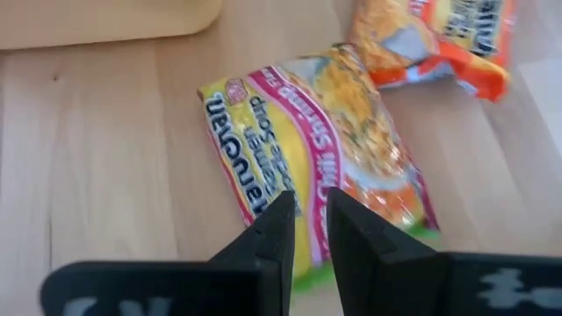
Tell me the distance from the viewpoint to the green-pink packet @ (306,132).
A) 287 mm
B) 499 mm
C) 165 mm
C
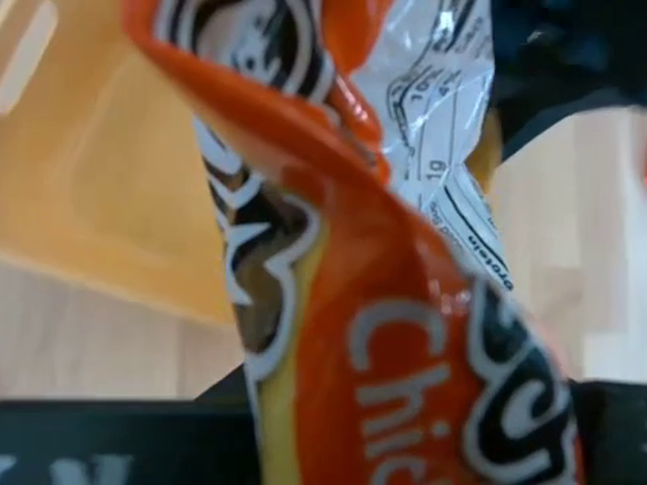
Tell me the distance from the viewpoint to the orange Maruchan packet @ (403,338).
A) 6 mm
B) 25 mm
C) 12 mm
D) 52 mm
D
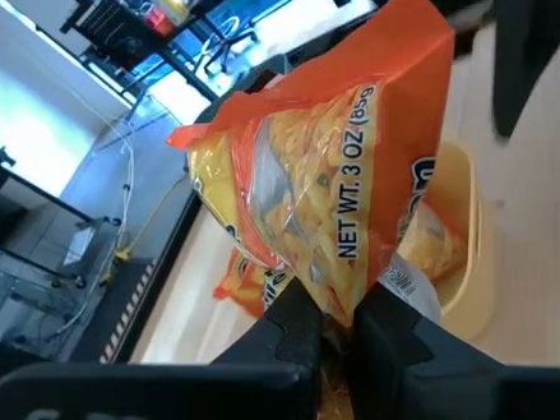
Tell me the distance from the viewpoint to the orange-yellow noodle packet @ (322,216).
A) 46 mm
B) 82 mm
B
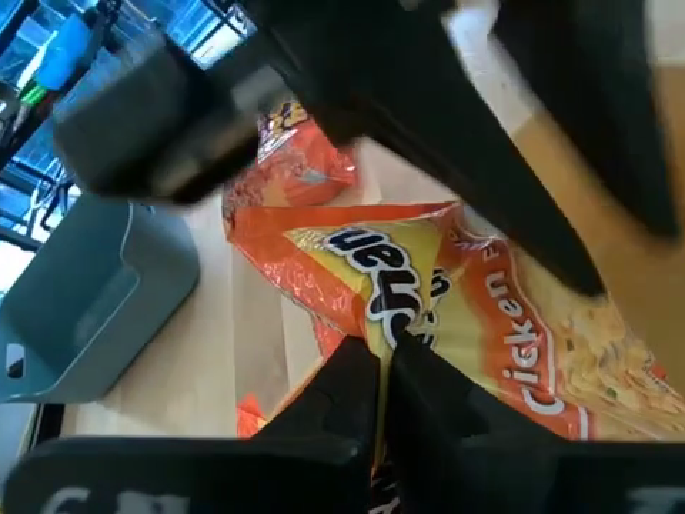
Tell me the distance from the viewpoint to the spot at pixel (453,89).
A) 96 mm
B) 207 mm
A
